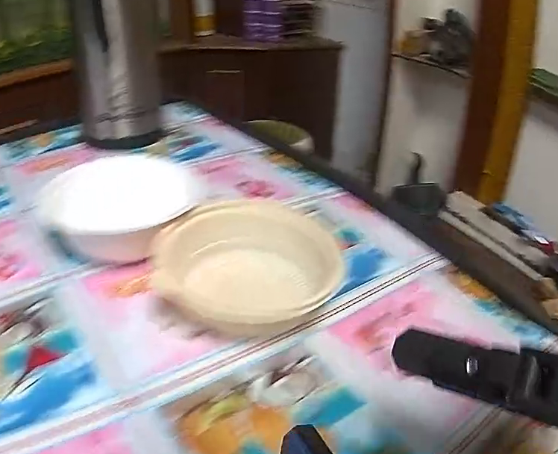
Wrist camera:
(1) The spot at pixel x=25, y=110 to the spot at pixel x=28, y=16, how far, in inches? Digits only.
Solution: 13
(2) At which pixel can you see the picture-printed tablecloth, and how far away, in inches?
Solution: x=39, y=387, 10 in
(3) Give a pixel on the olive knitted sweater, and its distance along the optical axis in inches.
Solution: not in frame
(4) Do you see a cream plastic bowl anywhere?
Solution: yes
(5) What distance separates the steel vacuum flask from the camera, in inches? Digits only.
Solution: 21
